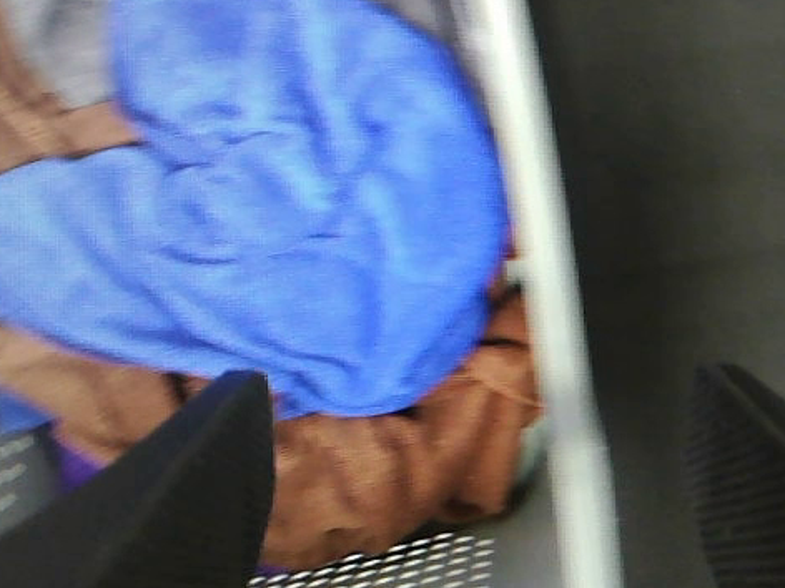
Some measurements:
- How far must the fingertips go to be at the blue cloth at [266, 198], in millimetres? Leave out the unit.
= 226
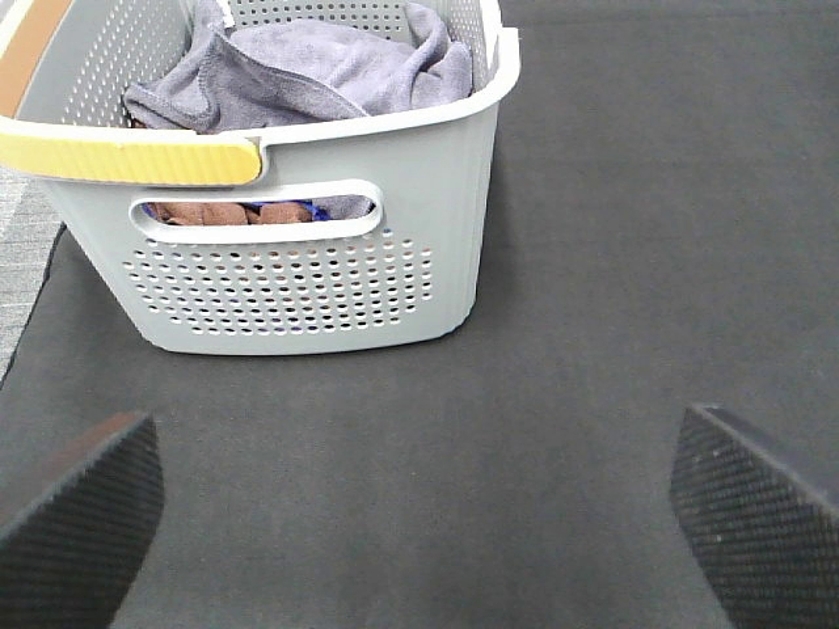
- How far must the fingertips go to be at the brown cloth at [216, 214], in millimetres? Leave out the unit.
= 354
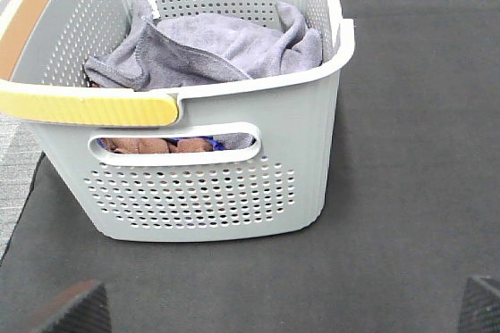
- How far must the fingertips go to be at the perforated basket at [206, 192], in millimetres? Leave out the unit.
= 251
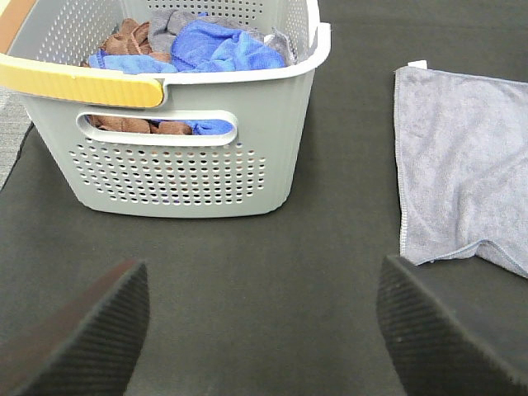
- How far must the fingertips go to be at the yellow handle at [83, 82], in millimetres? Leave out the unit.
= 215
